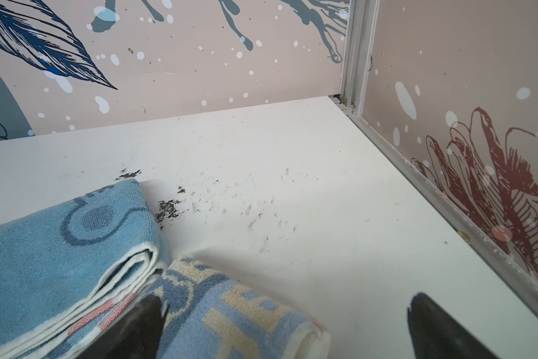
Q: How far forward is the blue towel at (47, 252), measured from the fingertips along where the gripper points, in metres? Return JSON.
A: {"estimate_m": 0.088}
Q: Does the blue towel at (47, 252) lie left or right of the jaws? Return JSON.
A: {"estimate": "left"}
